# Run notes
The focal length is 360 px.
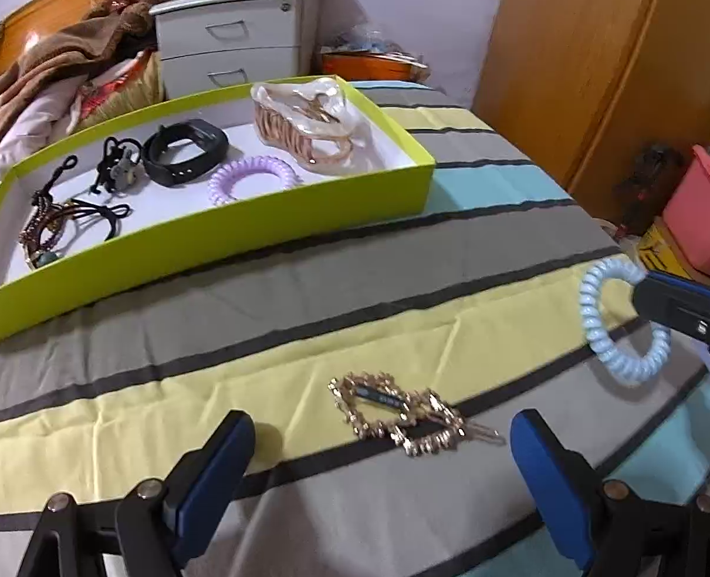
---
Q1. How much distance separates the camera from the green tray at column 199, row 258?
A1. 15.5 centimeters

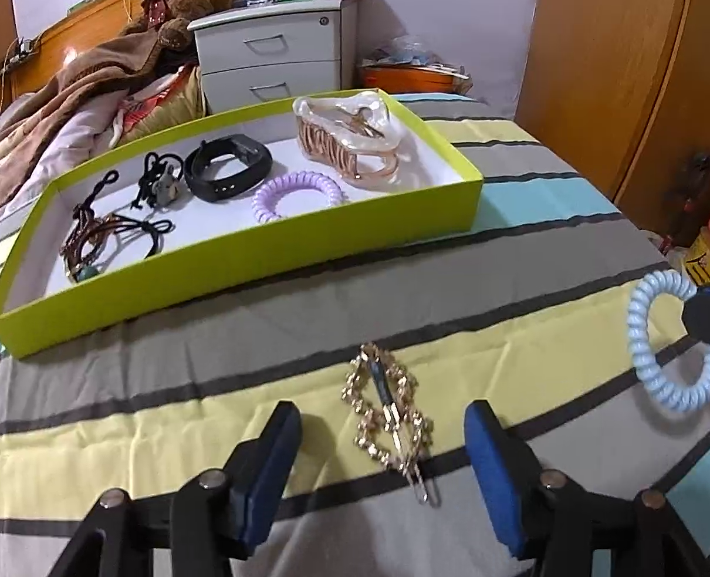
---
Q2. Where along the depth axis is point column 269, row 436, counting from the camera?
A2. 9.4 centimeters

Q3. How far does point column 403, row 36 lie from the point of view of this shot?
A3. 99.4 centimeters

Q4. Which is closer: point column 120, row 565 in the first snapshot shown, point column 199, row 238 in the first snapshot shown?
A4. point column 120, row 565 in the first snapshot shown

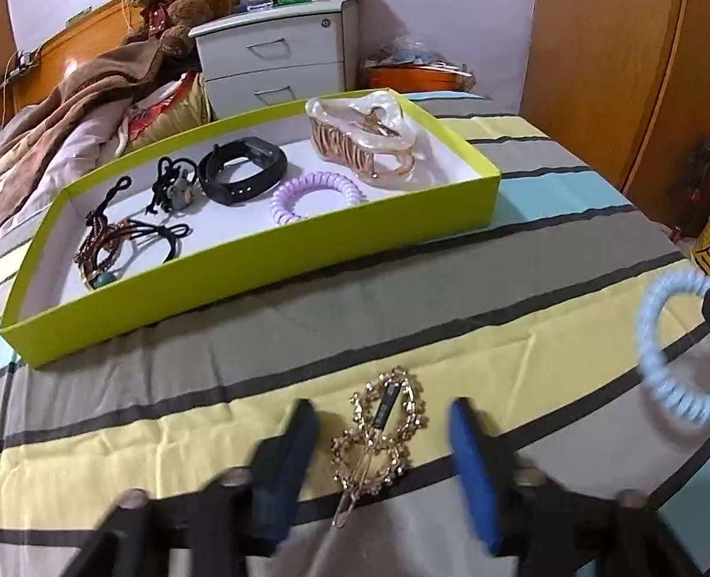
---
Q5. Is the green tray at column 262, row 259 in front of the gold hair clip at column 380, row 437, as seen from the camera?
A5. nope

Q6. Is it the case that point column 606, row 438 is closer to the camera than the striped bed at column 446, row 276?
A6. yep

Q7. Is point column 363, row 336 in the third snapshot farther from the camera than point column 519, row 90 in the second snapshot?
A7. nope

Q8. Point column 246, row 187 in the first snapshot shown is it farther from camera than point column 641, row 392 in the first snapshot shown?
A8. yep

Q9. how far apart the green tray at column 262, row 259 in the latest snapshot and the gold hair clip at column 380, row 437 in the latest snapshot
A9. 8.7 centimeters

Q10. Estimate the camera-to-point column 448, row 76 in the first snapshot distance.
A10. 120.0 centimeters

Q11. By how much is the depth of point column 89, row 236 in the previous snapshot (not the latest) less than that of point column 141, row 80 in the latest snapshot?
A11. 56.2 centimeters

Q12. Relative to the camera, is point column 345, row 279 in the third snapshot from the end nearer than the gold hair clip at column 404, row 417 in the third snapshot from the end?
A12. nope

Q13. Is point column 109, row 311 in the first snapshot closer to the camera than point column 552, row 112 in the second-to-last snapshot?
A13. yep

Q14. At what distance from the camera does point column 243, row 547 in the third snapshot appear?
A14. 5.7 centimeters

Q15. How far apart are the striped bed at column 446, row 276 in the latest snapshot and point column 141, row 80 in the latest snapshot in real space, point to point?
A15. 104.0 centimeters

